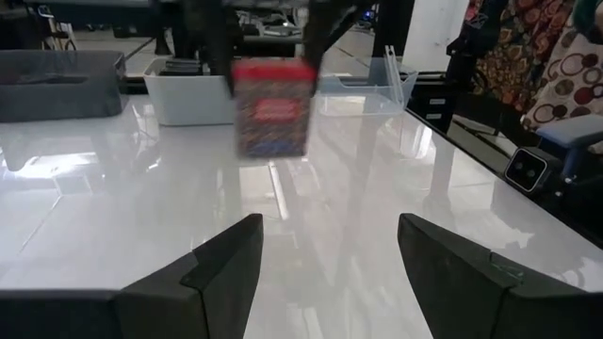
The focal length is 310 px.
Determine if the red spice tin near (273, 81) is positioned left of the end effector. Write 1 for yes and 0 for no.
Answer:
1
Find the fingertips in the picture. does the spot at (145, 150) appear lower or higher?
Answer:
The spot at (145, 150) is higher in the picture.
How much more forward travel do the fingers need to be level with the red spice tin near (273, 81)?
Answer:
0.155 meters from the fingertips.
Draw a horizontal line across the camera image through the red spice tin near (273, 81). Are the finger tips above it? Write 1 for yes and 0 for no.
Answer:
0.
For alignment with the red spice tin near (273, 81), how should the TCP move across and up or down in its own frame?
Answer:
Go 0.035 meters left and 0.041 meters up.
